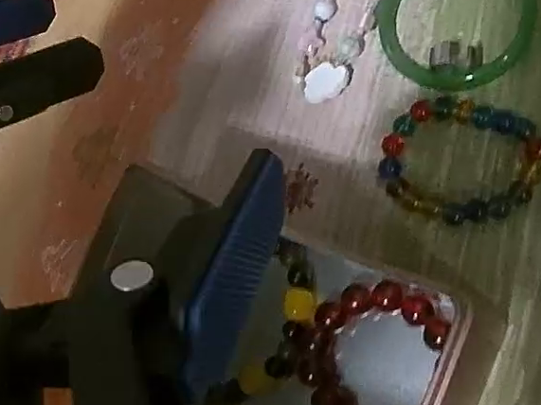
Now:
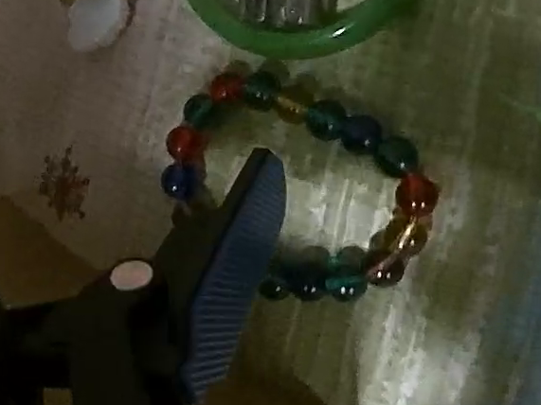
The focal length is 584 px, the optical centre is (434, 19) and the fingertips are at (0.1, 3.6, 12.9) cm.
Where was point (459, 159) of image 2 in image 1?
out of view
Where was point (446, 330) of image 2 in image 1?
out of view
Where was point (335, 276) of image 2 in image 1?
[492, 203]
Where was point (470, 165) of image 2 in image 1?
out of view
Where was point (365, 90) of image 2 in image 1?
[502, 100]
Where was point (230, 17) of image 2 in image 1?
[420, 71]
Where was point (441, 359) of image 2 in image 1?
out of view
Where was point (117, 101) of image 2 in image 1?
[341, 129]
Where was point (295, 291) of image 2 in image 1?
[468, 217]
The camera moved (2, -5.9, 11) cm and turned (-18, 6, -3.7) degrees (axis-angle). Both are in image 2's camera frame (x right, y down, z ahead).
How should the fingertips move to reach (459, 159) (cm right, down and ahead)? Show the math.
Match in image 1: out of view, so can't triangulate
Depth by eye ≈ 12.7 cm
Right of the camera = (x − centre x) × depth ÷ focal length = (459 − 434) × 12.7 ÷ 584 = 0.5 cm
Down from the camera = (y − centre y) × depth ÷ focal length = (159 − 19) × 12.7 ÷ 584 = 3.0 cm
Offset = (right, down, depth) − fingertips = (0.5, 3.0, 12.7) − (0.1, 3.6, 12.9) = (0.4, -0.6, -0.2) cm
Would closing now pinch that exact spot? yes
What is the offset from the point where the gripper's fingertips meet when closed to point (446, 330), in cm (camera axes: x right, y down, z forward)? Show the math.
Match in image 1: out of view, so can't triangulate
Depth by eye ≈ 11.9 cm
Right of the camera ≈ 0.3 cm
Down from the camera ≈ 7.1 cm
Offset = (right, down, depth) − fingertips = (0.3, 7.1, 11.9) − (0.1, 3.6, 12.9) = (0.2, 3.5, -1.0) cm
Would closing now pinch that exact spot? no
